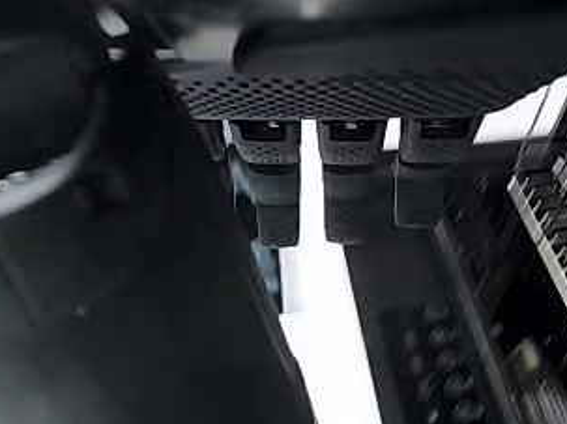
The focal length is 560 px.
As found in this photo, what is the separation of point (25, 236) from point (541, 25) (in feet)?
0.168

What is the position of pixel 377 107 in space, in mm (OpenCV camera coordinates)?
(14, -16, 86)

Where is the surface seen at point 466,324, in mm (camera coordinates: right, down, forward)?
(170, 104, 506)

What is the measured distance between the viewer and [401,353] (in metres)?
0.482

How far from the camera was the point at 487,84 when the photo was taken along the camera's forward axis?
0.073 m

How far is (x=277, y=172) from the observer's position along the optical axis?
14.5 cm

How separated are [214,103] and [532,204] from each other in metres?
0.594

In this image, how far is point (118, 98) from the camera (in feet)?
0.180

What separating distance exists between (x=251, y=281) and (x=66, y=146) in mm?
25

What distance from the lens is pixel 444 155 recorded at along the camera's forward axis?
5.51 inches

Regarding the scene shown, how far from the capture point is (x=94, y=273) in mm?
55

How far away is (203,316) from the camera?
0.062 m

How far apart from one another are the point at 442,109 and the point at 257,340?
1.72 inches

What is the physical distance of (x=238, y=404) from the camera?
66mm

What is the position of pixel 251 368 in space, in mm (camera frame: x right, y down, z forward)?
(-4, 19, 67)

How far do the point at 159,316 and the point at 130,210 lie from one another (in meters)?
0.012

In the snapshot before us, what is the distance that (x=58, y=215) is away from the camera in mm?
52
